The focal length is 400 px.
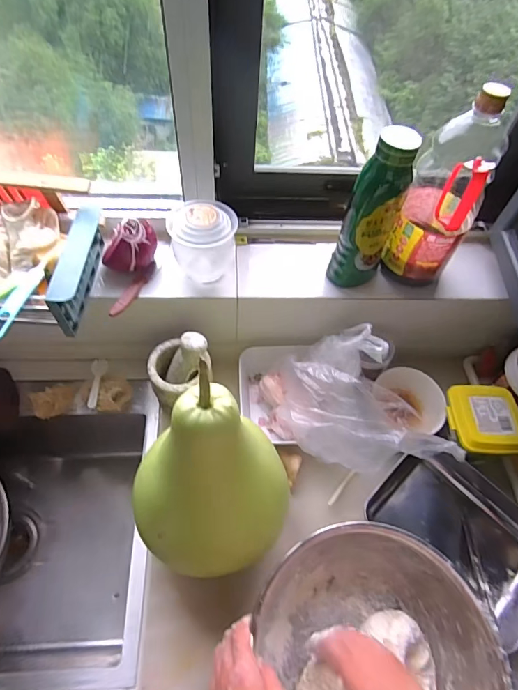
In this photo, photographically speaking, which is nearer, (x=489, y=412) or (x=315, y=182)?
(x=489, y=412)

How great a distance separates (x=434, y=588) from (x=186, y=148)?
0.721 m

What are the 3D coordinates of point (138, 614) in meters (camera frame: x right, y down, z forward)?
(-0.170, 0.381, 0.569)

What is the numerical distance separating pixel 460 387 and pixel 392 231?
28.5cm

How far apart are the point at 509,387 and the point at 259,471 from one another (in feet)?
1.668

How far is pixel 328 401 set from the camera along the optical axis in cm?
57.8

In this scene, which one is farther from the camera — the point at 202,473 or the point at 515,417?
the point at 515,417

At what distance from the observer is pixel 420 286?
2.345 ft

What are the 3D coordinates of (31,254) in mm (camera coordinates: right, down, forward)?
(-330, -131, 588)

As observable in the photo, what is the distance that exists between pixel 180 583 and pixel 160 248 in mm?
539

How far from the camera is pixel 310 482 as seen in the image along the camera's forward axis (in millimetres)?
659

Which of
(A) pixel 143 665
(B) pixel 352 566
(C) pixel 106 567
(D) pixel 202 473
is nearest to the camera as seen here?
(D) pixel 202 473

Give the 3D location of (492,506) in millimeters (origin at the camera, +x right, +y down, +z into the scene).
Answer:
(383, 265, 661)

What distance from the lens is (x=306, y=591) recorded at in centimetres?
59.3

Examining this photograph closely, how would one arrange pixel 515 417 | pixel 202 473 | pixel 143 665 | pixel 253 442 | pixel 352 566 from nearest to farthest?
pixel 202 473 < pixel 253 442 < pixel 143 665 < pixel 352 566 < pixel 515 417

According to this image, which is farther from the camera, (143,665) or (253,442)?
(143,665)

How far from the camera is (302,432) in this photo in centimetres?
61.7

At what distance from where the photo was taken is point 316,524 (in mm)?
640

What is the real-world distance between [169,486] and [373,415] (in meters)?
0.301

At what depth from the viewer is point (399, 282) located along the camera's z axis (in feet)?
2.356

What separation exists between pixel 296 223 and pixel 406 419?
39.6 cm

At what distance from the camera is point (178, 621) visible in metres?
0.560

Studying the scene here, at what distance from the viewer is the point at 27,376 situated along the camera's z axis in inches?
30.57
